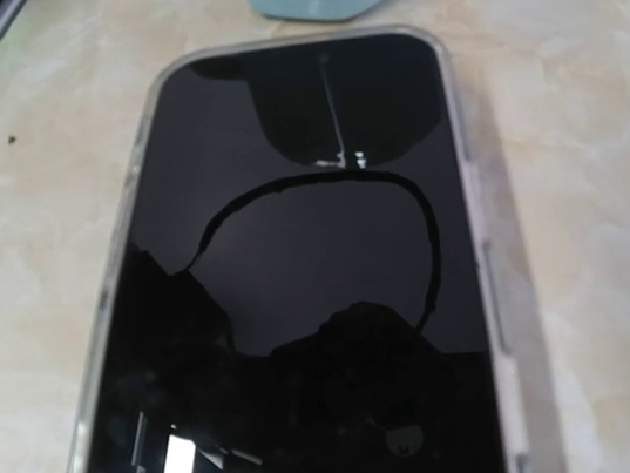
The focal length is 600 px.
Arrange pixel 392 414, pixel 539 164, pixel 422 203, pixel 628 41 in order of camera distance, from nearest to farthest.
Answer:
pixel 392 414, pixel 422 203, pixel 539 164, pixel 628 41

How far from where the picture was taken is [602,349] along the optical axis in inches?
4.59

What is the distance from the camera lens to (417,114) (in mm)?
128

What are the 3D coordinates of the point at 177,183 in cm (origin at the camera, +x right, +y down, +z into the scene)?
(-3.0, -1.1, 12.8)

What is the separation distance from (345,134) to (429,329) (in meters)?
0.049

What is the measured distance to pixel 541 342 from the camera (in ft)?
0.393

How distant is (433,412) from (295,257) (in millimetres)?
39

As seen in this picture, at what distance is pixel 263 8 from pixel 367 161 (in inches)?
3.71

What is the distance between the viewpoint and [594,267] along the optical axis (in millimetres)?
128

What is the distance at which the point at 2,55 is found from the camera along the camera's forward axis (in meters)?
0.214

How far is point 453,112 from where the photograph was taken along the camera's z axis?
126 millimetres

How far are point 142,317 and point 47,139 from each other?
9.7 cm

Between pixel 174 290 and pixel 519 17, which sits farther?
pixel 519 17

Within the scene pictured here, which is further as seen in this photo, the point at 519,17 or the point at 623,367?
the point at 519,17

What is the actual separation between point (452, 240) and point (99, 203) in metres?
0.099

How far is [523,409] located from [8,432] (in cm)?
11.1

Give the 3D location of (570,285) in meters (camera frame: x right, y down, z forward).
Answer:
(0.057, 0.011, 0.126)

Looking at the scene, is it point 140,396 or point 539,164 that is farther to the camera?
point 539,164

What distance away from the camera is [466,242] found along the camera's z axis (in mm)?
108

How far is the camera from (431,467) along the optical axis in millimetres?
88

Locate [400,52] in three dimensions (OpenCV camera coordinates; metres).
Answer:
(0.021, -0.044, 0.140)

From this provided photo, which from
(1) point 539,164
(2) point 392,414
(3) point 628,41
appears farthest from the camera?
(3) point 628,41

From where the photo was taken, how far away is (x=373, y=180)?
0.120m
